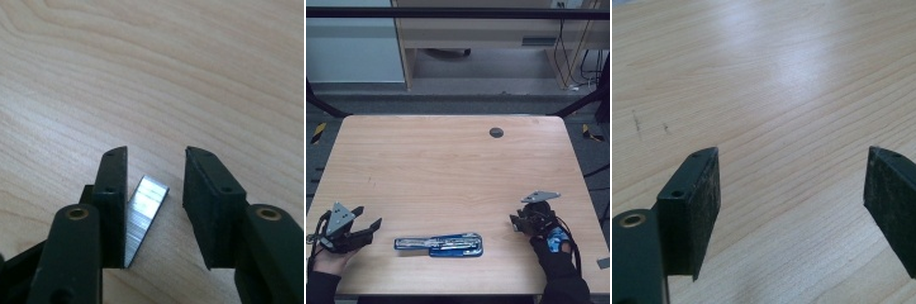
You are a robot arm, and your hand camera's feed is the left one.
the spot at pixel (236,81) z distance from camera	145 mm.
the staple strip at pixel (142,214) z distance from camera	111 mm.
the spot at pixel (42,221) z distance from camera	116 mm.
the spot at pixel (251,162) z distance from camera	128 mm.
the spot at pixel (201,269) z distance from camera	110 mm.
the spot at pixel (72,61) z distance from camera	150 mm.
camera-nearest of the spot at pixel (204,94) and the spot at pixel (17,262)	The spot at pixel (17,262).
